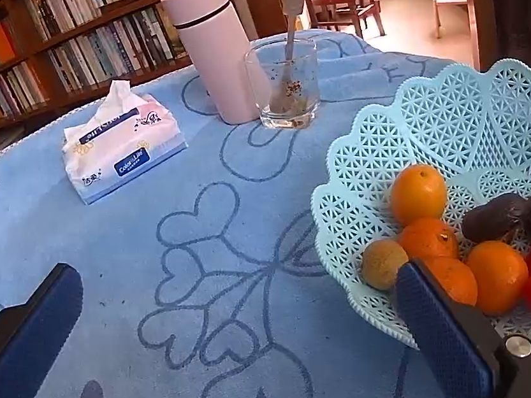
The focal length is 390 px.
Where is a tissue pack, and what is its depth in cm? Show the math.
Location: (122, 147)
Opposite edges: (64, 166), (163, 105)
Apparent span = √((163 − 64)² + (166 − 105)²) = 116 px
True span ≈ 12.4 cm
Distance from the camera = focal length × true span / apparent span = 390 × 12.4 / 116 = 41.7 cm
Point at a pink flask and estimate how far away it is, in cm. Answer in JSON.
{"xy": [211, 45], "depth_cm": 37.9}
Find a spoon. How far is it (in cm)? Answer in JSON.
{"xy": [287, 90], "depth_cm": 36.6}
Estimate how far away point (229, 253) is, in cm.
27.4
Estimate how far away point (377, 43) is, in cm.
262.4
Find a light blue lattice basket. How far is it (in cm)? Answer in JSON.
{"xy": [530, 115], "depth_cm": 22.4}
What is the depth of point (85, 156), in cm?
38.0
